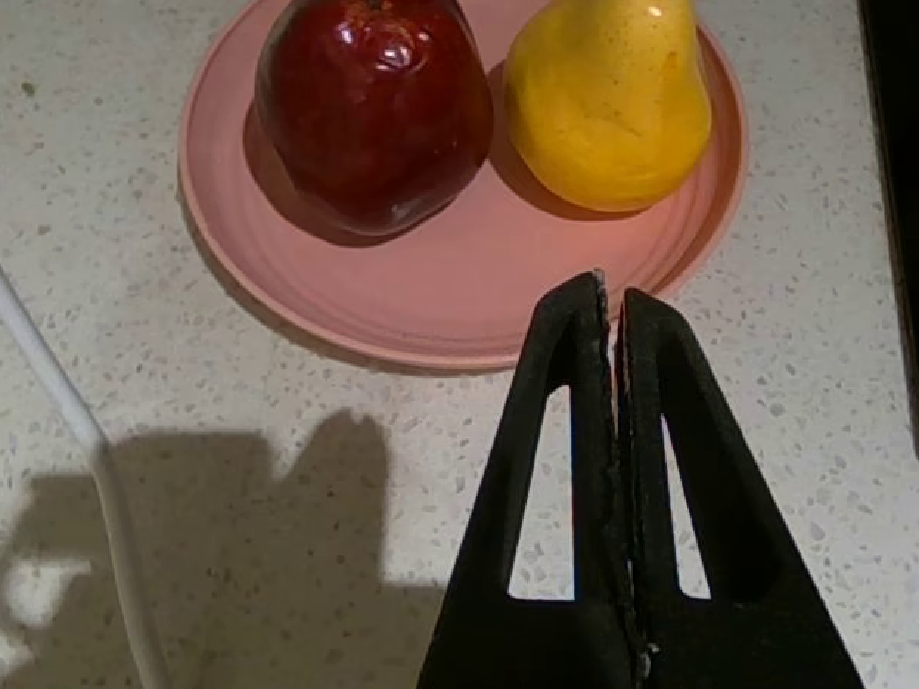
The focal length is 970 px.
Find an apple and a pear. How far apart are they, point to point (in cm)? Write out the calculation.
Apple: at (369, 74), depth ≈ 27.1 cm
Pear: at (605, 89), depth ≈ 29.1 cm
Gap across the image ≈ 6.9 cm
Depth gap = 29.1 − 27.1 = 2.0 cm
Straight-line distance = √(gap across the image² + depth gap²) = √(6.9² + 2.0²) = 7.2 cm
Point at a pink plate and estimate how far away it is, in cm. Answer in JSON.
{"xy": [422, 300], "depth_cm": 32.4}
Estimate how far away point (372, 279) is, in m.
0.33
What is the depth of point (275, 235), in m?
0.33
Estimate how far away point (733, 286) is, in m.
0.34
